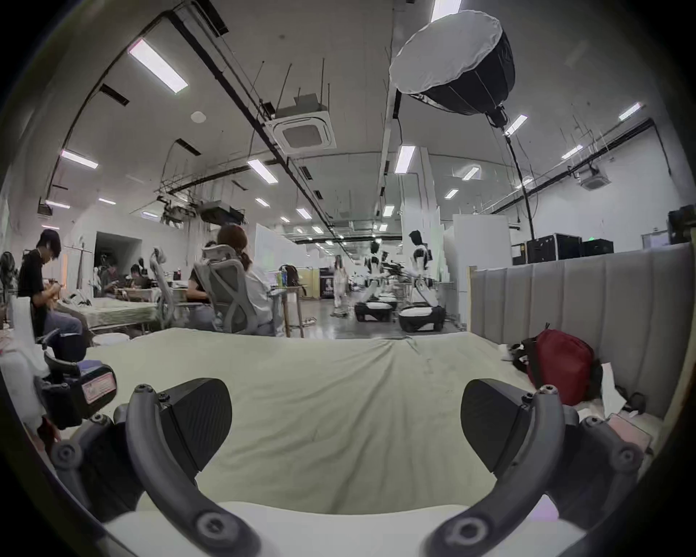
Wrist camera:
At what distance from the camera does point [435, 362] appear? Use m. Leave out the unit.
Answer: 0.69
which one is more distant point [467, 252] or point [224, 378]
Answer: point [467, 252]
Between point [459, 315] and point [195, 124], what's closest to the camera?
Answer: point [459, 315]
